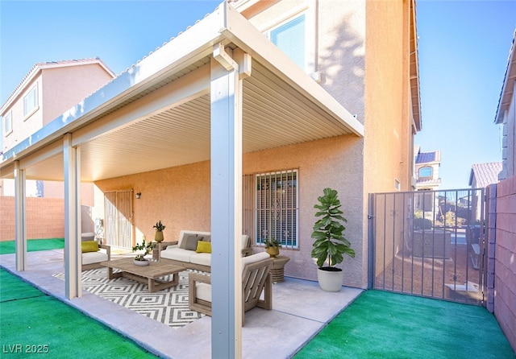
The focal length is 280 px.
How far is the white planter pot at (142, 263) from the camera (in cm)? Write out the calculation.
Edges: (133, 262), (149, 262)
Physical span ≈ 35.1 cm
Span in the image = 149 - 133 = 16 px
Distance from the camera = focal length · physical span / span in the image = 280 · 35.1 / 16 = 614.2 cm
